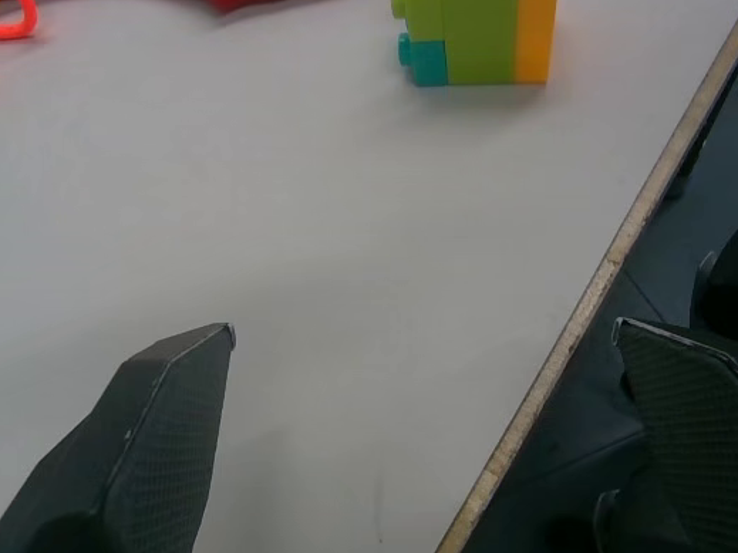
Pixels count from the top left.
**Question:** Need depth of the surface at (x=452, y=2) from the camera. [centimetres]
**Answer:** Roughly 15.8 centimeters from the viewpoint.

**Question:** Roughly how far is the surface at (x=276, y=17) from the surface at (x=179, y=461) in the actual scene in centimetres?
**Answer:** Around 19.0 centimeters, point to point.

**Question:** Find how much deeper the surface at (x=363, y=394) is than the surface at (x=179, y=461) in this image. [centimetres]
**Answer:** Roughly 5.1 centimeters farther from the camera.

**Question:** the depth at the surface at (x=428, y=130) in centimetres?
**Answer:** Its depth is about 16.5 centimeters.

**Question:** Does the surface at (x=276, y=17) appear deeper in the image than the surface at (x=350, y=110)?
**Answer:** yes

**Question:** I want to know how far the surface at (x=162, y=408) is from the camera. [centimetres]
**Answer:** About 6.8 centimeters from the camera.

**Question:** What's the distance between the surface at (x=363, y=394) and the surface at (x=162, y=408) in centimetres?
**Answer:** They're about 6.1 centimeters apart.

